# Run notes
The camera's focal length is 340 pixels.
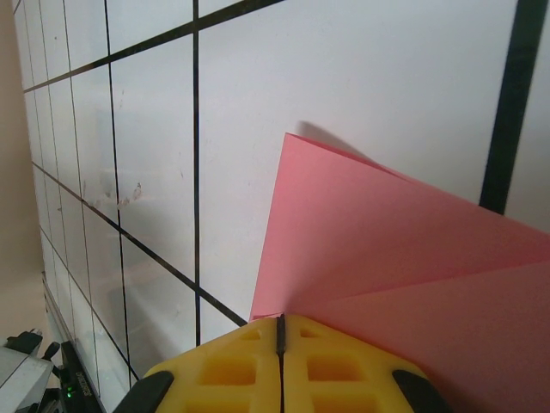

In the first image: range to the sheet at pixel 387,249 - 7 cm
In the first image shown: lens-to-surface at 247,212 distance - 11 cm
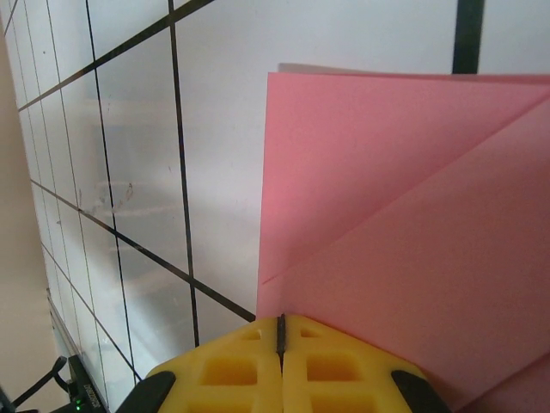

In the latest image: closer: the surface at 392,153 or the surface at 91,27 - the surface at 392,153
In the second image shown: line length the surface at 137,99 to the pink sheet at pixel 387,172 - 13 cm
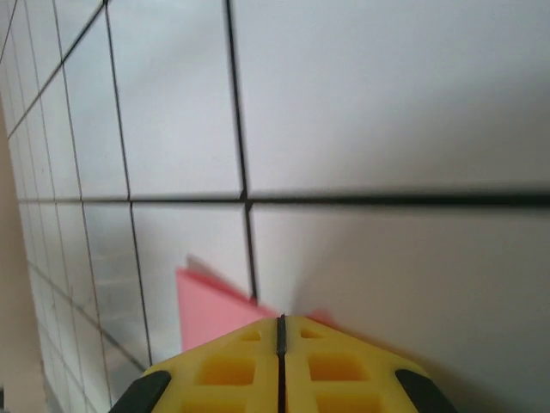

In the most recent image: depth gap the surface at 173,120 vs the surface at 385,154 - 6 cm
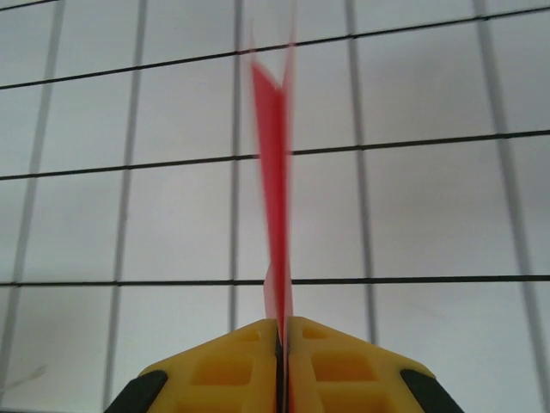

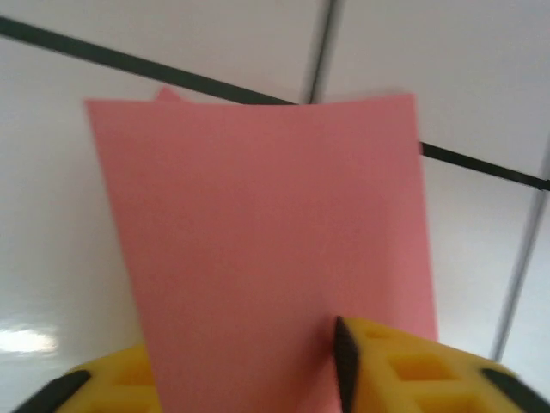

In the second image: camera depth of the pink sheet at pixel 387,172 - 7 cm
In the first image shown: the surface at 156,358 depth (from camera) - 19 cm
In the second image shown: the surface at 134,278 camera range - 20 cm
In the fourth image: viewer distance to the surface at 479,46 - 26 cm
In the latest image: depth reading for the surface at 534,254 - 13 cm
